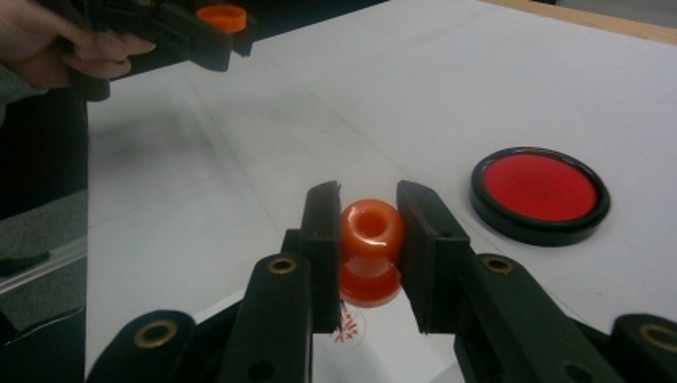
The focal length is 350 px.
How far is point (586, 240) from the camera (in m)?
0.18
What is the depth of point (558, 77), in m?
0.30
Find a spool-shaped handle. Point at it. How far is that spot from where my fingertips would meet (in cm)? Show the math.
Where the fingertips would meet: at (365, 211), depth ~ 11.2 cm
Spool-shaped handle: at (372, 227), depth ~ 9.1 cm
Forward = object depth - fingertip depth = 9.1 - 11.2 = -2.1 cm
Right of the fingertips ~ 0.0 cm
Down from the fingertips ~ 0.3 cm
Straight-line distance = sqrt(forward**2 + right**2 + down**2) = sqrt((-2.1)**2 + 0.0**2 + 0.3**2) = 2.1 cm
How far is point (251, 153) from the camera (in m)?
0.27
